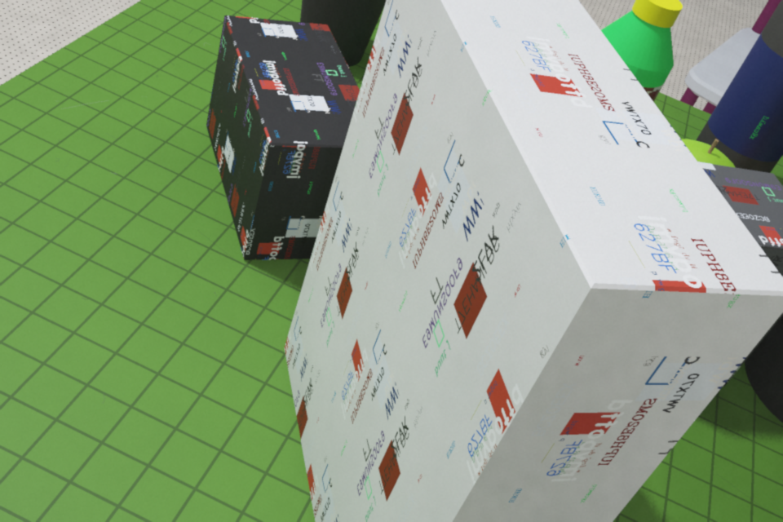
Now determine: the box at pixel (279, 130) or the spot at pixel (408, 306), which is farther from the camera? Answer: The box at pixel (279, 130)
Let me know the depth of the spot at pixel (723, 39). Answer: 3.151 meters
Estimate depth: the spot at pixel (219, 103). Answer: 0.526 meters
Find the real distance, not the image one, between the spot at pixel (285, 192) and the box at pixel (279, 130). Answer: 0.033 meters
Camera-to-spot at pixel (617, 341) range? Answer: 0.203 meters
Guess how far the spot at pixel (187, 275) is from the lens. Answer: 0.462 meters
What's the camera's distance to the spot at pixel (246, 78)? Answer: 0.469 meters
Quick one: depth of the spot at pixel (285, 192)? Answer: 0.456 meters
